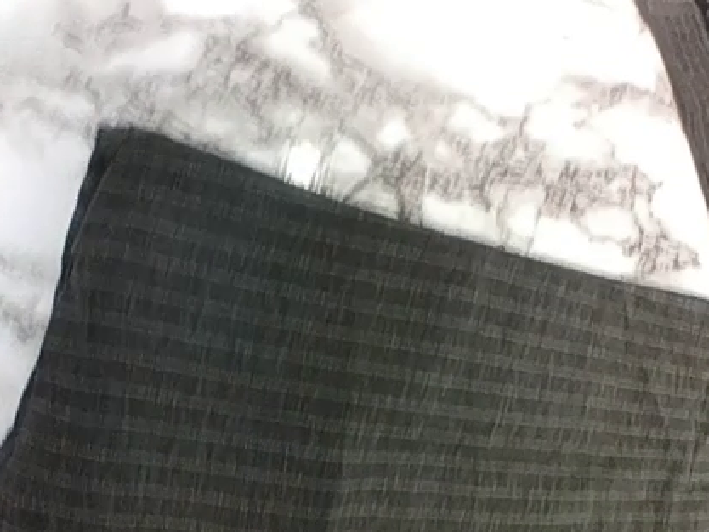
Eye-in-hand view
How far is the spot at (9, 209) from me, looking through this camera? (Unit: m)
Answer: The depth is 0.191m.
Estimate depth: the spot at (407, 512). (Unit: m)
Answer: I'd say 0.219m.
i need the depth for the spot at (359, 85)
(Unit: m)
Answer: Somewhere near 0.238m.
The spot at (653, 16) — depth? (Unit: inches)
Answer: Roughly 12.0in.
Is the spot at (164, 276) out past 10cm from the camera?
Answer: yes
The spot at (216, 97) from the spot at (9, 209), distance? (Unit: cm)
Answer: Just about 9.2cm.
